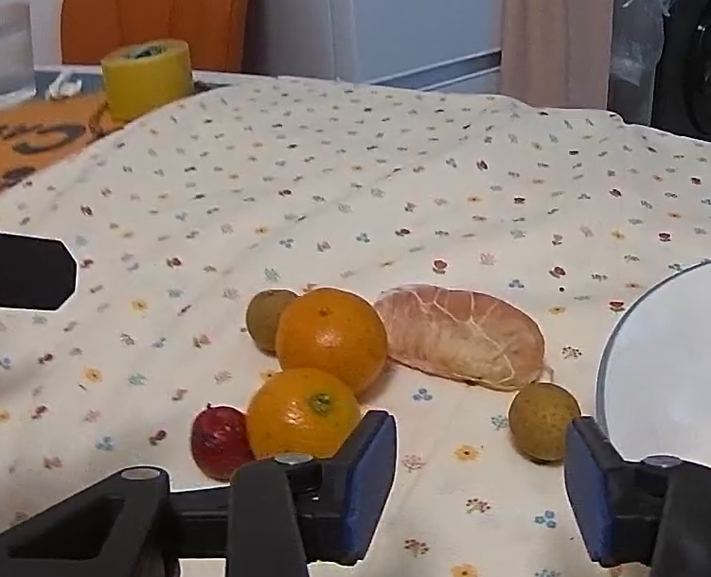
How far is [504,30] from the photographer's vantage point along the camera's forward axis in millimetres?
1183

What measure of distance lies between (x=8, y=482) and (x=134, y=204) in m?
0.222

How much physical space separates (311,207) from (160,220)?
90 mm

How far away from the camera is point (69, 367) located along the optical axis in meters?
0.293

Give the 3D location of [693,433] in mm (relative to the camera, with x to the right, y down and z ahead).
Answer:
(114, 51, 219)

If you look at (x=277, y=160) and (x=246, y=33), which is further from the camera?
(x=246, y=33)

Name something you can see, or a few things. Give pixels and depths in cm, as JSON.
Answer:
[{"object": "red berry", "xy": [218, 441], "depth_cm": 23.2}]

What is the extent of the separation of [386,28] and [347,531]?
1.050 metres

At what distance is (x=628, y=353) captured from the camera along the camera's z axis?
22.1 centimetres

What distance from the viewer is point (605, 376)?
206 mm

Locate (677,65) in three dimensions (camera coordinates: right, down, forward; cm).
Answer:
(75.7, -53.8, 150.5)

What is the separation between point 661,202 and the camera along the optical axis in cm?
38.0

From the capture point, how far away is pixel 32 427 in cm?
26.2

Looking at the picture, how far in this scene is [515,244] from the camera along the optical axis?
13.46 inches

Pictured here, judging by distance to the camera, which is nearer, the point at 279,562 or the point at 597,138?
the point at 279,562

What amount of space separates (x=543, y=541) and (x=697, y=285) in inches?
4.62

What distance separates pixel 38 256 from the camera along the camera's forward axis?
17.6 centimetres

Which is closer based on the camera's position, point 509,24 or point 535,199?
point 535,199
